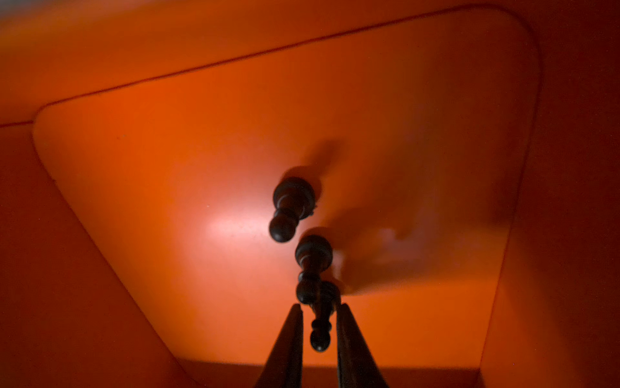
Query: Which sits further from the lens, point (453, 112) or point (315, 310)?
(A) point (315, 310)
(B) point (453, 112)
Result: A
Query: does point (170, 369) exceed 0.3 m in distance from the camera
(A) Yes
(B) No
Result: B
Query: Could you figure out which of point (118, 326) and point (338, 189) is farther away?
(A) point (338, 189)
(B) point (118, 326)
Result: B
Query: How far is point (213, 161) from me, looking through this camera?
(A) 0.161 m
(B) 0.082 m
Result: B
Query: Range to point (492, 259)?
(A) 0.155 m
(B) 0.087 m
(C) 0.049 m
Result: B
